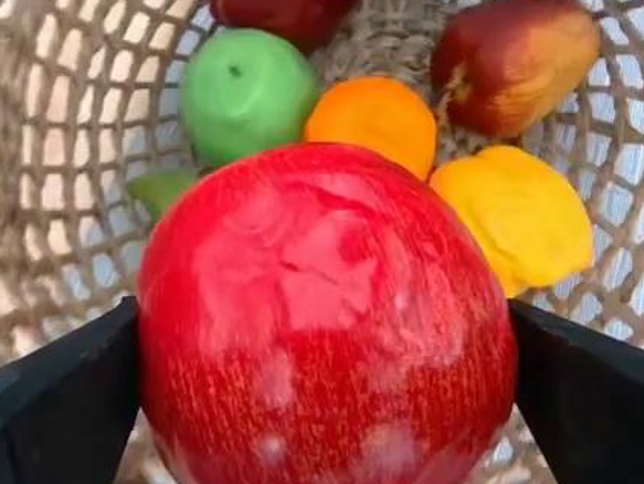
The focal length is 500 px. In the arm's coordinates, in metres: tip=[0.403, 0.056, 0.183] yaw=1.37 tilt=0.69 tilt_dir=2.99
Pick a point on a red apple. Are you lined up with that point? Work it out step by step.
Red apple: pixel (324, 321)
Going straight down, the gripper lands at: (331, 316)
Offset right in the image ≈ -0.003 m
Offset up in the image ≈ -0.006 m
Image right, in the arm's axes = (cos(yaw), sin(yaw)) = (cos(1.37), sin(1.37)) = (0.199, 0.980)
Image up, in the arm's axes = (-sin(yaw), cos(yaw)) = (-0.980, 0.199)
Move = offset right × image right + offset up × image up = -0.003 × (0.199, 0.980) + (-0.006) × (-0.980, 0.199) = (0.005, -0.004) m
Target = tip + move = (0.403, 0.056) + (0.005, -0.004) = (0.408, 0.052) m
Distance to move = √(0.005² + (-0.004)²) = 0.006 m
Lined up (within 0.02 m)? 0.006 < 0.02, so yes
